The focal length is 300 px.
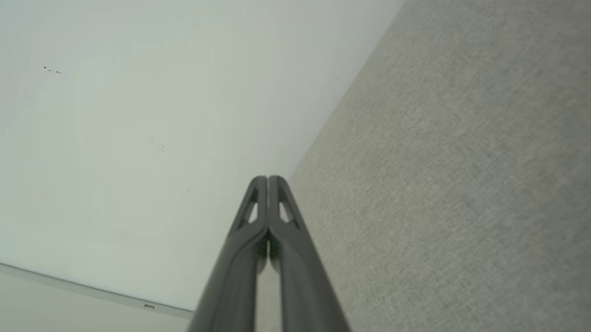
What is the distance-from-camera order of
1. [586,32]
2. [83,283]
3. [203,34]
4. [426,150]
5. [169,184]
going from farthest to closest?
[83,283], [169,184], [203,34], [426,150], [586,32]

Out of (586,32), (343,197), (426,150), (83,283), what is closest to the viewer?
(586,32)

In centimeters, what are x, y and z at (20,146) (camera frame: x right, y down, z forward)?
(-66.1, -4.8, 62.5)

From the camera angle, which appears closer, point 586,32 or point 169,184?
point 586,32

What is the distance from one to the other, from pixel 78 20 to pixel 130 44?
0.319 feet

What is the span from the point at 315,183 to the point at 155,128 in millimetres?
435

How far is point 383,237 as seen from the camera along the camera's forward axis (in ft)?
0.756

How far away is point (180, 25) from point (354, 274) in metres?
0.511

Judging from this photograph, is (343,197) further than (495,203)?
Yes

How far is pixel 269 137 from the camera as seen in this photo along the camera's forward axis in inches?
25.97

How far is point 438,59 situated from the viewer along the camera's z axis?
0.819ft

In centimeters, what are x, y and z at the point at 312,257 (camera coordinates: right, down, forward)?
(0.4, 2.2, 7.2)

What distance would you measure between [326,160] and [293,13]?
1.009ft

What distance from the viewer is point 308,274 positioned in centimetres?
6.7

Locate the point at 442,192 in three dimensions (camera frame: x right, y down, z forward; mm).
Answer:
(95, 17, 199)

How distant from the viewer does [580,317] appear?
0.124 meters

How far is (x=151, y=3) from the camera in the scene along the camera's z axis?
49.2 cm

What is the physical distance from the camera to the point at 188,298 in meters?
1.015

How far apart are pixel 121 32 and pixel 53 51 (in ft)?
0.501

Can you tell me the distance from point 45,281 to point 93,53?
0.863 m

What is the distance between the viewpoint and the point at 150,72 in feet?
1.833

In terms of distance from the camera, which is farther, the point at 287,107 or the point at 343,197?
the point at 287,107

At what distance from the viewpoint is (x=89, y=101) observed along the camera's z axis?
581 mm
